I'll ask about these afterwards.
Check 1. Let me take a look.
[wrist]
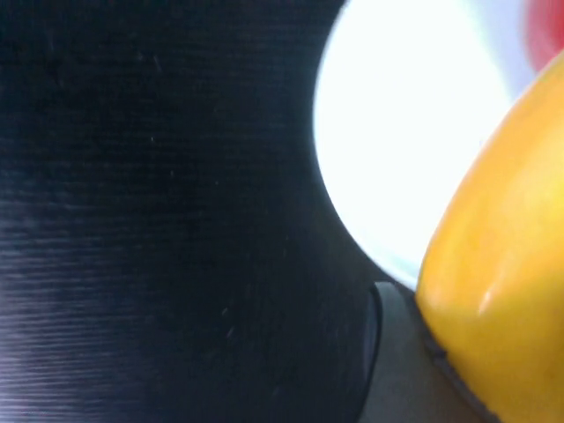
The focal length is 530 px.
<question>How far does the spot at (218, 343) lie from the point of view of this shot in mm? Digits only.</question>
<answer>292</answer>
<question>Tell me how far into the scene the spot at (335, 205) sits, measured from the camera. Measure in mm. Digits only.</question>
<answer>272</answer>
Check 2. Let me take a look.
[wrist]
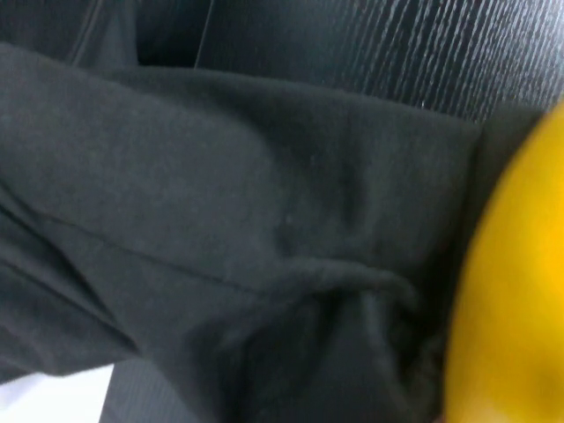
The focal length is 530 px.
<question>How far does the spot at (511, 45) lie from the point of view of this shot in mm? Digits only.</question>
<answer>286</answer>
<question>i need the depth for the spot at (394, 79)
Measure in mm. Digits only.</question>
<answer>304</answer>
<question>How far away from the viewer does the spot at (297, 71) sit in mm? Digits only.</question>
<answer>320</answer>
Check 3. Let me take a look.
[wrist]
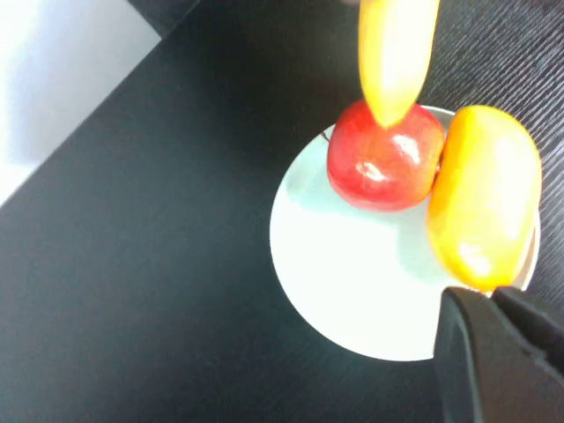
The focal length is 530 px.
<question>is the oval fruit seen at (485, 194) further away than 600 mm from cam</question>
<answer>Nope</answer>
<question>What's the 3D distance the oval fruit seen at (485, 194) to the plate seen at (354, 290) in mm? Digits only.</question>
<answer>119</answer>
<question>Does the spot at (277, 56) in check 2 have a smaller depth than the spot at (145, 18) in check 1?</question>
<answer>Nope</answer>
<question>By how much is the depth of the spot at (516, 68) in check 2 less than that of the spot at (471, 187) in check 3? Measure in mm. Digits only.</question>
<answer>67</answer>
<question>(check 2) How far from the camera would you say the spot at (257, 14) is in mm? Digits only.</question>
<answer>329</answer>
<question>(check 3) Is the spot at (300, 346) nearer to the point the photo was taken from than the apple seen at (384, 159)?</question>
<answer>Nope</answer>
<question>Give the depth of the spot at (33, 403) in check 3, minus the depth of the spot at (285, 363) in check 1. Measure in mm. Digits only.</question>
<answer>173</answer>
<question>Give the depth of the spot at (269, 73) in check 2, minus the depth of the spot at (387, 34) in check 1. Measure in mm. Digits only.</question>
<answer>76</answer>
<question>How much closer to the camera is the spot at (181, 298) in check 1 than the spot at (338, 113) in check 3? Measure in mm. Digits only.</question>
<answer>169</answer>
